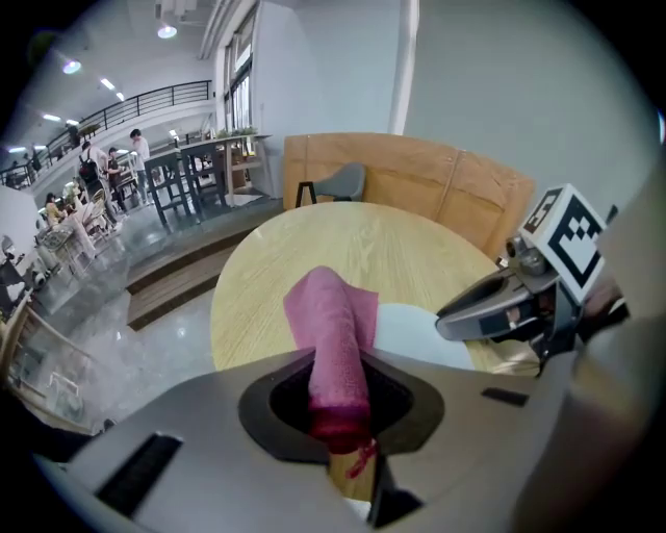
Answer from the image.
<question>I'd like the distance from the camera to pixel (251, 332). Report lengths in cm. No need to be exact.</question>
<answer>15 centimeters</answer>
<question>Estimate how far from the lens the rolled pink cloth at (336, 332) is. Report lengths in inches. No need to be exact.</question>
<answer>4 inches</answer>
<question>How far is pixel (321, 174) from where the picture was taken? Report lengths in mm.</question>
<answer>1259 millimeters</answer>
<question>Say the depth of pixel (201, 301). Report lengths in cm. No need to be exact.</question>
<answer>94 centimeters</answer>
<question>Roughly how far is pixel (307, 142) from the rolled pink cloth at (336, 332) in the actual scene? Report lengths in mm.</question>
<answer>1624 millimeters</answer>
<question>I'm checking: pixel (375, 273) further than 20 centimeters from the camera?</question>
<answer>yes</answer>
